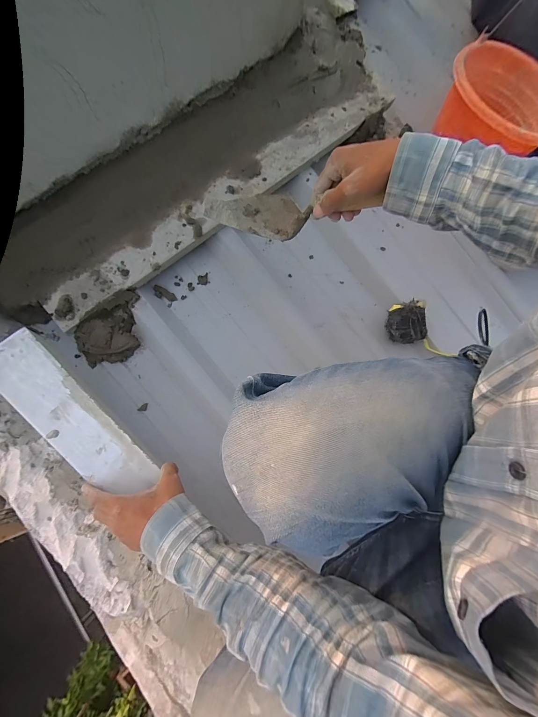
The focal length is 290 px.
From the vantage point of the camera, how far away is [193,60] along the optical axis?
2.179ft

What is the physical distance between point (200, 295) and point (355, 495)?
48.8 cm

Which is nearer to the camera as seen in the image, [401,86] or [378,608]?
[378,608]

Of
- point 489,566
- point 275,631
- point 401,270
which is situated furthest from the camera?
point 401,270

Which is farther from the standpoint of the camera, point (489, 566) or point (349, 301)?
point (349, 301)

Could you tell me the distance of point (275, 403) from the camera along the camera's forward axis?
0.664 ft

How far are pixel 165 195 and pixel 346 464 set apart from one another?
553mm

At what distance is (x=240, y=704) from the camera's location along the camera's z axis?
0.891 feet

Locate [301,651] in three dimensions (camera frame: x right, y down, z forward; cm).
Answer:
(2.7, 24.7, 24.4)

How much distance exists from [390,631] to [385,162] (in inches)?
18.22

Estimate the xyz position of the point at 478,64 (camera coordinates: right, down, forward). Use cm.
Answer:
(41.2, -57.9, 56.9)

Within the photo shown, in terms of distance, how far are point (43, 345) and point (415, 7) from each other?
3.716 ft

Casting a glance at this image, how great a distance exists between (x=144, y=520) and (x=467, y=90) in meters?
0.832

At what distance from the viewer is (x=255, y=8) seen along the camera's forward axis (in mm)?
518

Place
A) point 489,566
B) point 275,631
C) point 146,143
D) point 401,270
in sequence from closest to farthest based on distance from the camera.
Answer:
point 489,566 → point 275,631 → point 146,143 → point 401,270

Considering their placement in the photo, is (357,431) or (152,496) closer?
(357,431)

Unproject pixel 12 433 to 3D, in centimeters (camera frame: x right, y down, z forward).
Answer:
(-39.4, 11.5, 44.5)

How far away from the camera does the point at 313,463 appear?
0.175m

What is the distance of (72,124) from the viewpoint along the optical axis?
42.5cm

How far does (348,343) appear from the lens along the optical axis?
60.8cm

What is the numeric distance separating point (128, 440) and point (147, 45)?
1.862ft

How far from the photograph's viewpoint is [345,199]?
365 mm

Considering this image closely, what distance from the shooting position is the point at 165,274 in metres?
0.570
